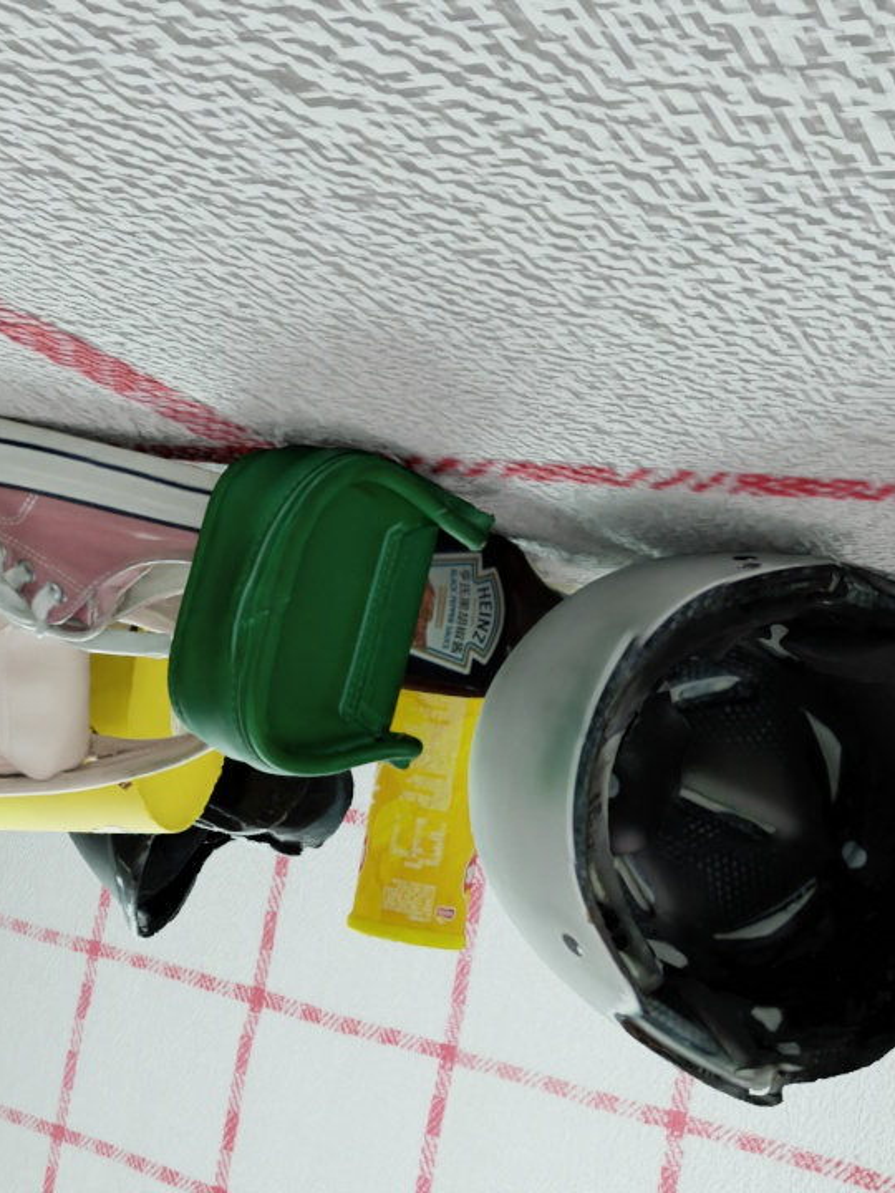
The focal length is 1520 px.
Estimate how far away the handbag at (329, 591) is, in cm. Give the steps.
Edges: (367, 452), (263, 770)
True size ≈ 13.4 cm
Size in the image = √((367 - 263)² + (770 - 452)²) = 335 px
Distance = focal length × true size / size in the image = 1520 × 13.4 / 335 = 60.8 cm
